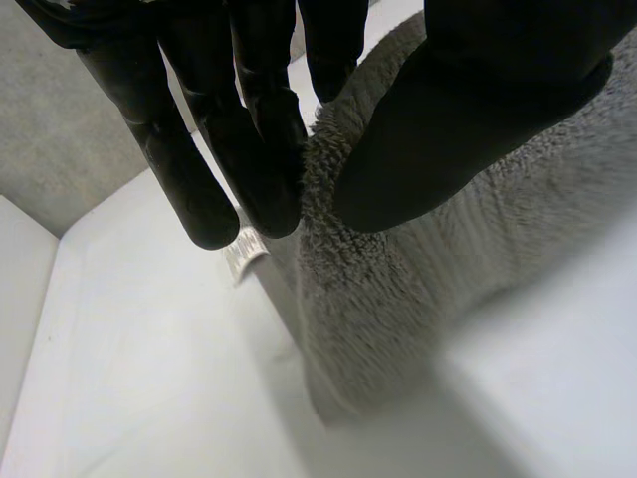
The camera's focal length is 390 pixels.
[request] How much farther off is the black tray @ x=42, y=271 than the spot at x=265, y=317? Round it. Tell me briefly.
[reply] This photo doesn't show any black tray.
[request] How far from the camera would you say the spot at x=430, y=454 is? Round it. Answer in a sentence.
[reply] In camera coordinates, the spot at x=430, y=454 has a depth of 19 centimetres.
[request] Looking at this photo, what's the depth of the spot at x=61, y=360? Round it. Answer in a sentence.
[reply] In this image, the depth of the spot at x=61, y=360 is roughly 40 centimetres.
[request] Estimate depth: the small white label. Round it. Answer in a sentence.
[reply] The small white label is at a depth of 37 centimetres.
